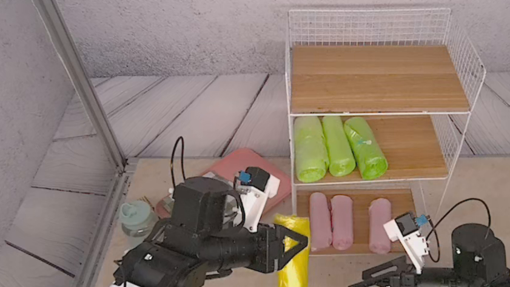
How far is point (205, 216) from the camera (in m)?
0.567
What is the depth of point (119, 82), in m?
1.098
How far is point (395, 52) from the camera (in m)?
0.860
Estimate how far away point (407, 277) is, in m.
0.666
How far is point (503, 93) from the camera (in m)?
1.124
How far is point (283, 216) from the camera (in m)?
0.700
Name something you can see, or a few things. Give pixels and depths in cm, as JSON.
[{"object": "green bag roll", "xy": [341, 162], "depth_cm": 83.9}, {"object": "bright green bag roll", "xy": [372, 164], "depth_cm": 83.8}]
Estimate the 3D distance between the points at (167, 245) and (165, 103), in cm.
67.0
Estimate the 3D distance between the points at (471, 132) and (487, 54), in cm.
23.6
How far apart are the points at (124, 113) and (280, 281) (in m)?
0.711
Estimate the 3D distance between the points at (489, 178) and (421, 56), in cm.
49.4
